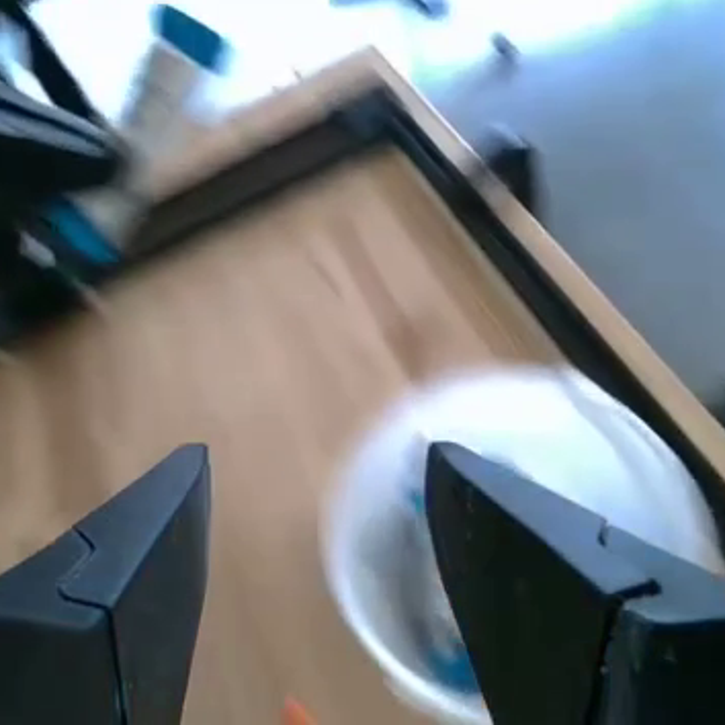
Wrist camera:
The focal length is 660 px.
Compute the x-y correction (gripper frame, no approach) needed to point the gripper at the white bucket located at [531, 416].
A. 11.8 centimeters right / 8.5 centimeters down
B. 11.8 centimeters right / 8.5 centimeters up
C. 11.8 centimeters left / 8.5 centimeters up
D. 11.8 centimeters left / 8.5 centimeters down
A

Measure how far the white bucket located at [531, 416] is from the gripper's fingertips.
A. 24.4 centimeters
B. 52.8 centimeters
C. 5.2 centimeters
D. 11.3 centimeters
A

